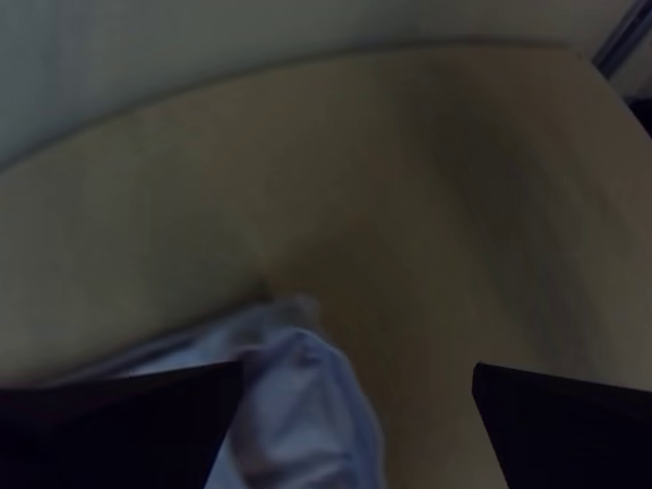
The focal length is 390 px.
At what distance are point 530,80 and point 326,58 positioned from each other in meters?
0.241

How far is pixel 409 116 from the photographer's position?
1.074 feet

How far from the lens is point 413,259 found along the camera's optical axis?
26.8 centimetres

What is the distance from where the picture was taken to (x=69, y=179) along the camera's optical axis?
25.8cm

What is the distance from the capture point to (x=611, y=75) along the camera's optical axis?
1.834 ft

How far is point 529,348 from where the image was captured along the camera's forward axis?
0.818 feet

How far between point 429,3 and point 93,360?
42.5cm

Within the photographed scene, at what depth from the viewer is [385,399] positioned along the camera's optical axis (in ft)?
0.737

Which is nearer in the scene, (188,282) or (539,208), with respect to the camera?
(188,282)

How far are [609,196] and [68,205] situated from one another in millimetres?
496

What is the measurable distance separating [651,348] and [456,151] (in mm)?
265

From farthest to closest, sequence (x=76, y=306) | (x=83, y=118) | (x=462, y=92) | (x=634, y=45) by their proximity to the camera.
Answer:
(x=634, y=45)
(x=462, y=92)
(x=83, y=118)
(x=76, y=306)

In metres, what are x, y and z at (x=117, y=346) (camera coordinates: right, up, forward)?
(-0.133, -0.062, 0.216)

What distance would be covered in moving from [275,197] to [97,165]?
148mm

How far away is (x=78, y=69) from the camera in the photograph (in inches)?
9.93

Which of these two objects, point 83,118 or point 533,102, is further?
point 533,102

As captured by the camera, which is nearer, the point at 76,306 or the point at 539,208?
the point at 76,306

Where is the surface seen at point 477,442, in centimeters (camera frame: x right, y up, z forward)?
(9.7, -12.8, 21.8)

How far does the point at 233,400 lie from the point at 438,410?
6.71 inches

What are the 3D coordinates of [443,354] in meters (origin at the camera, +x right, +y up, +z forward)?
(0.076, -0.072, 0.241)

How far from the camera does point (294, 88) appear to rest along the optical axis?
0.325 meters

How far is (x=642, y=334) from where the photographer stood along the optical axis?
0.268m

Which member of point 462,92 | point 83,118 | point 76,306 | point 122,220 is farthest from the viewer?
point 462,92
